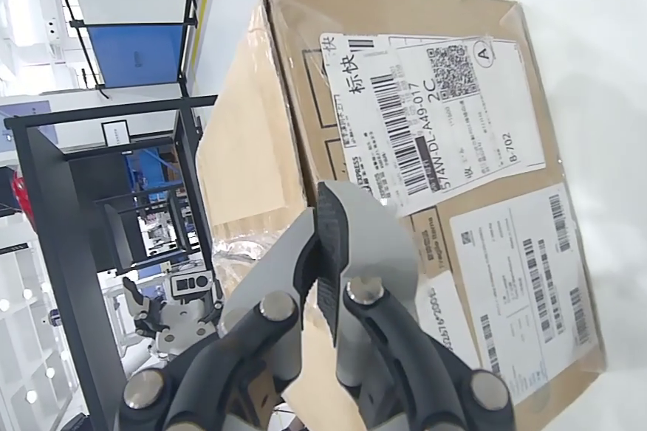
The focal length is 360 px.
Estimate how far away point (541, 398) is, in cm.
19.4
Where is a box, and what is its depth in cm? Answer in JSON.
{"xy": [419, 100], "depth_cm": 17.4}
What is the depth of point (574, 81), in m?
0.195
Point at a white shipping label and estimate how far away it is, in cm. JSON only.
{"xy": [518, 251], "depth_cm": 19.3}
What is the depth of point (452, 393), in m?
0.066
